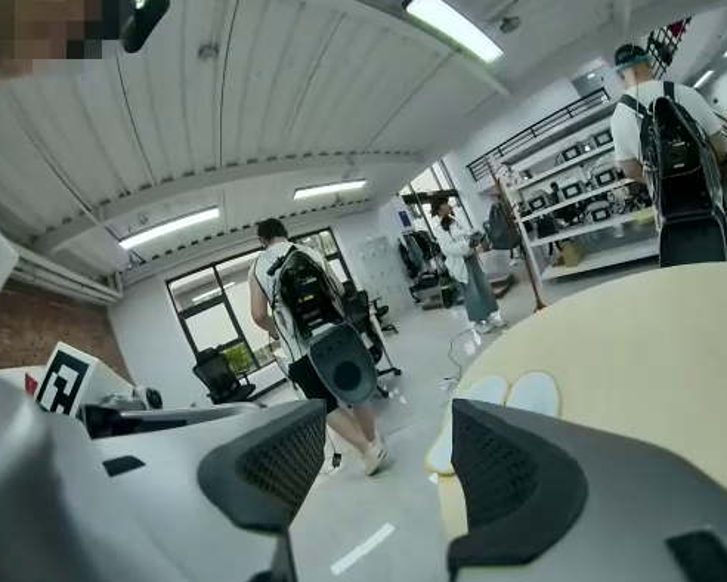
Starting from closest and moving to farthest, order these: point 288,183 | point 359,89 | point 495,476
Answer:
1. point 495,476
2. point 359,89
3. point 288,183

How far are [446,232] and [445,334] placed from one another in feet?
4.278

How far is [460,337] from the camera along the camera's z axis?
240.8cm

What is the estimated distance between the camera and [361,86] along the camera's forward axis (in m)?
1.692

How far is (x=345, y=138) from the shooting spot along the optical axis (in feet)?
8.058

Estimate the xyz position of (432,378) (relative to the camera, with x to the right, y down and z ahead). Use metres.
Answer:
(0.624, 0.821, 1.921)

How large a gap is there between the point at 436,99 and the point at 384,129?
0.755 metres

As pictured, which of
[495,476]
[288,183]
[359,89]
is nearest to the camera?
[495,476]

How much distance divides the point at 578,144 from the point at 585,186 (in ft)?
1.646

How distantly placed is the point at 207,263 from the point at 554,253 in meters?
5.177

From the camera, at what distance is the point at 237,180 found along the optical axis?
2135 millimetres

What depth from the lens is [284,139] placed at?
207.8 cm

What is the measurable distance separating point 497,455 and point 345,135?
9.989 ft

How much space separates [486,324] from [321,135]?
2.843 m

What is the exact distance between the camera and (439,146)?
322.4cm

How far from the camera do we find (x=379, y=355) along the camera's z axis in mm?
2041

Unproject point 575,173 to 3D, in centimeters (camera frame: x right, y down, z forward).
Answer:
(243.7, -139.8, 174.2)

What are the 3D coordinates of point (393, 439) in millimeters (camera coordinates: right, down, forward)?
(197, 1074, 1427)

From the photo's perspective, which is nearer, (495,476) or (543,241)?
(495,476)

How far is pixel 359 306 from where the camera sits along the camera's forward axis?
2036 mm

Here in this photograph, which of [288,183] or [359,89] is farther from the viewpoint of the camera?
[288,183]

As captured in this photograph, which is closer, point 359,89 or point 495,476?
point 495,476

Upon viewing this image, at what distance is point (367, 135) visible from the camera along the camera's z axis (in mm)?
2536
